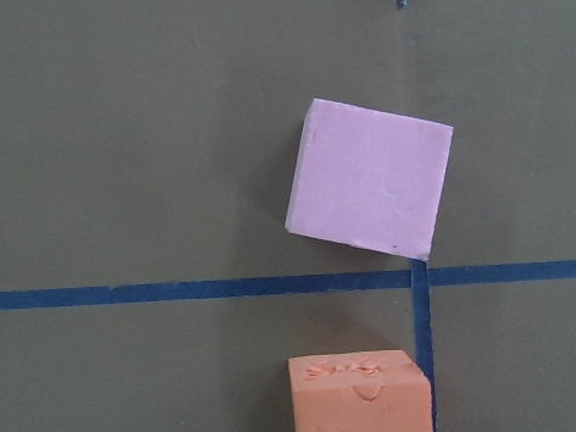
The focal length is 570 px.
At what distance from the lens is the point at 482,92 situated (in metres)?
0.311

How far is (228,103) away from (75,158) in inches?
3.44

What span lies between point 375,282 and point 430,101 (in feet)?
0.338

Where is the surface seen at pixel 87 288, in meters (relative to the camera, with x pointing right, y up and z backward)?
(-0.108, -0.039, -0.305)

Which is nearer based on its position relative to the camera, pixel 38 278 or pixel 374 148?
pixel 374 148

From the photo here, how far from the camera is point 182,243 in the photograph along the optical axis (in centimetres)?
30.6

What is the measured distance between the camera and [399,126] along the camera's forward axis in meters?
0.249

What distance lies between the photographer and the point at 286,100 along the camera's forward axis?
1.007ft

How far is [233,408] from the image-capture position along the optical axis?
1.017 ft

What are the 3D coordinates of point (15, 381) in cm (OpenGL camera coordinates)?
(-14.7, -8.9, -30.5)

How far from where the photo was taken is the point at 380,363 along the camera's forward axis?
11.34 inches

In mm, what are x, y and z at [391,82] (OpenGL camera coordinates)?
(56, 73, -309)

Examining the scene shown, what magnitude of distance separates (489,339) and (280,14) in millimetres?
211

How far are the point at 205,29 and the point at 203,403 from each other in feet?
0.663

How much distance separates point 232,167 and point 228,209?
2.3 centimetres

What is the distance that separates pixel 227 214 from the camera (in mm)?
307

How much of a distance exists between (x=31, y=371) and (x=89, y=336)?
0.037 m

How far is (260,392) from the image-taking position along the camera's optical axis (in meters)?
0.310

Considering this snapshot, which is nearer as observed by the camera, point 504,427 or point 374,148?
point 374,148

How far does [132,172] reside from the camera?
304mm
